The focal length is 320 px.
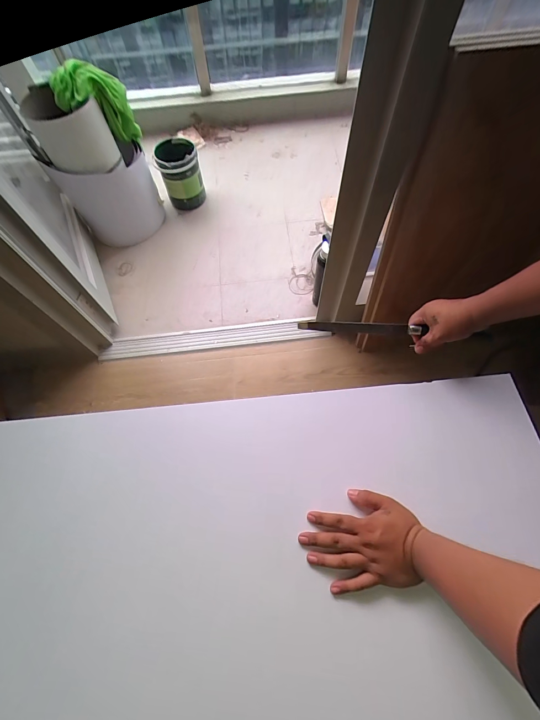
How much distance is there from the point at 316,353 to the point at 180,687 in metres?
0.82

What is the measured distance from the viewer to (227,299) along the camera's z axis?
47.17 inches

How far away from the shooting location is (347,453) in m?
0.57

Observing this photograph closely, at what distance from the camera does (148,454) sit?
0.58m

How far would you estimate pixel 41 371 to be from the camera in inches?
40.72

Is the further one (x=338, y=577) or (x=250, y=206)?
(x=250, y=206)

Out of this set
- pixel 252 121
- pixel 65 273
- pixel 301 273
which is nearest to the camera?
pixel 65 273

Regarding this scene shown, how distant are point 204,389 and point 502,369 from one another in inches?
35.75

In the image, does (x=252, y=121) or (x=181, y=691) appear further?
(x=252, y=121)

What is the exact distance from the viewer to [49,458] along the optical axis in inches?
22.33

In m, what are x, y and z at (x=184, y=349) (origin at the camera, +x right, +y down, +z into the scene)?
(-0.285, -0.036, 1.070)

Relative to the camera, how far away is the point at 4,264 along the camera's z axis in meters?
0.70

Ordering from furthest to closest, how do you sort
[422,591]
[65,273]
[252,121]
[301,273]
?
1. [252,121]
2. [301,273]
3. [65,273]
4. [422,591]

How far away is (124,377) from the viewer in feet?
3.42

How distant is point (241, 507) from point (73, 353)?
2.578ft

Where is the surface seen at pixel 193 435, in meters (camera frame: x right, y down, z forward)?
(-0.140, 0.139, 0.587)

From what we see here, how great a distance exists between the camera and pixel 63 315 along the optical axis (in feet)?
2.87

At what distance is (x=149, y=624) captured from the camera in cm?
50.9

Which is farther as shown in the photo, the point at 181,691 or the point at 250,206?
the point at 250,206

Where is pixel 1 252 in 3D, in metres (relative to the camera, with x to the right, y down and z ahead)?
(-0.571, -0.229, 0.683)

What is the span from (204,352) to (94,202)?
710mm

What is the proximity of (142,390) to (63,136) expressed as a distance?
2.762ft

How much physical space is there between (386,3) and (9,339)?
44.68 inches
